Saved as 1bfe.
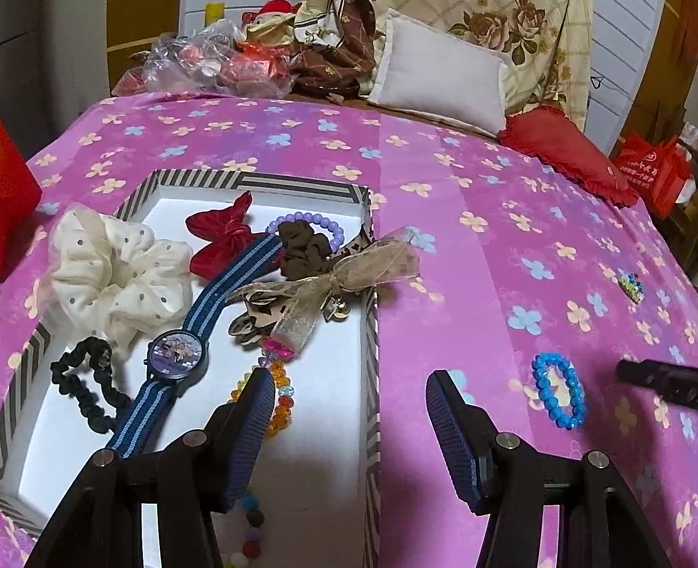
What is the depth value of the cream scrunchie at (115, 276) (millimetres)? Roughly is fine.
about 187 millimetres

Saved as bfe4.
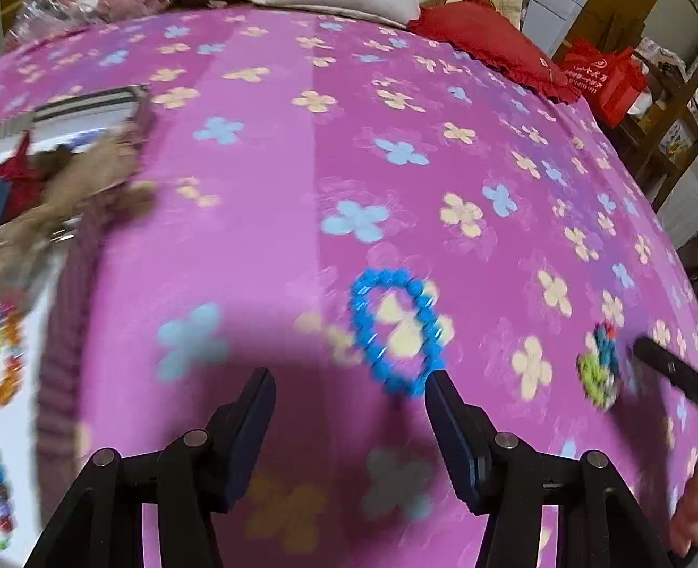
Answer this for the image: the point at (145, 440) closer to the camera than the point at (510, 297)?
yes

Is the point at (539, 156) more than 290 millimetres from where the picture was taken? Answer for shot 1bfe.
yes

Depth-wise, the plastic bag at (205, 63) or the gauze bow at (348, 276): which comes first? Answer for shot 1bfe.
the gauze bow

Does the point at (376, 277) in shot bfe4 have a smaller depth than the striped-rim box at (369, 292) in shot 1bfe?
yes

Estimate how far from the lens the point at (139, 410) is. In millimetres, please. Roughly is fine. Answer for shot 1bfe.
about 144 millimetres

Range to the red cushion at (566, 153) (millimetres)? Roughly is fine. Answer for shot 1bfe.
about 642 millimetres

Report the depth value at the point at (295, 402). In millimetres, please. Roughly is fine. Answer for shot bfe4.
about 141 millimetres

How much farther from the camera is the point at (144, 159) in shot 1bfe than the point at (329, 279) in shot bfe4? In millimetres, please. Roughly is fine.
197 millimetres

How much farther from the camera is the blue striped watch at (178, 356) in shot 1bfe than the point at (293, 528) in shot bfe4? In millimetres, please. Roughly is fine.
68 millimetres

